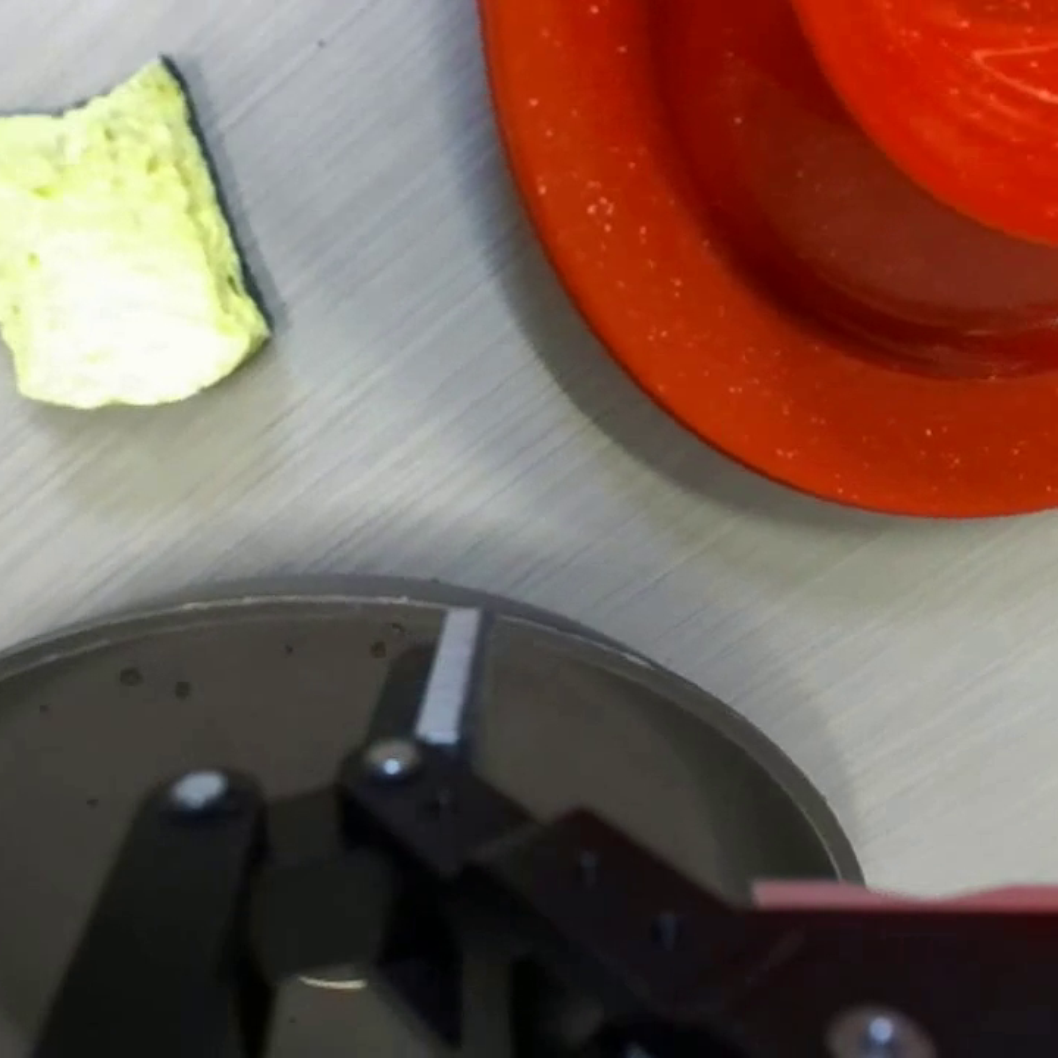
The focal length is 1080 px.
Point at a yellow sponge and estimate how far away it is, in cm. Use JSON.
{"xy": [81, 185], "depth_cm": 22.6}
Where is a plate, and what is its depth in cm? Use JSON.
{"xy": [923, 413], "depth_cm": 27.7}
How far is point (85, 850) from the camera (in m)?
0.327
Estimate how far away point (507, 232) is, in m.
0.259
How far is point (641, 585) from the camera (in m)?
0.311
